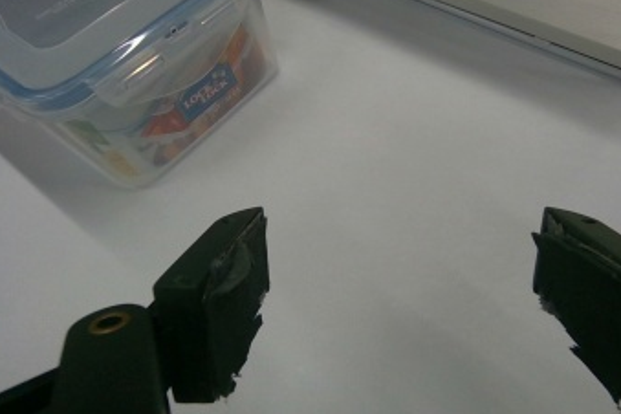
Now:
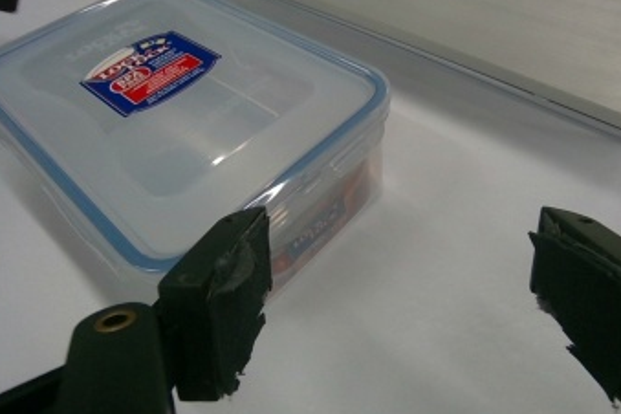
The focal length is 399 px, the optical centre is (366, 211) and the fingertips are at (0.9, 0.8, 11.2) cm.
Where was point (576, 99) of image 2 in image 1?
[581, 41]
